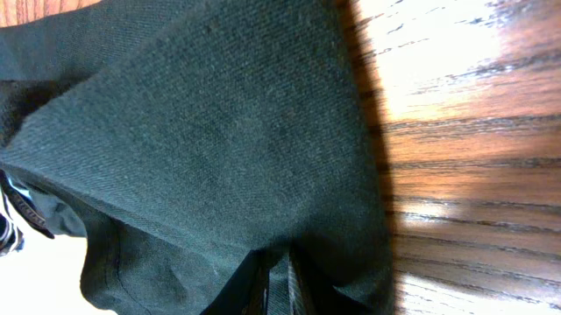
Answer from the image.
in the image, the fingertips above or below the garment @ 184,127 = below
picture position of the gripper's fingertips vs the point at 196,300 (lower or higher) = higher
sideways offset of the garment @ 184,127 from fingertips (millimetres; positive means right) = -25
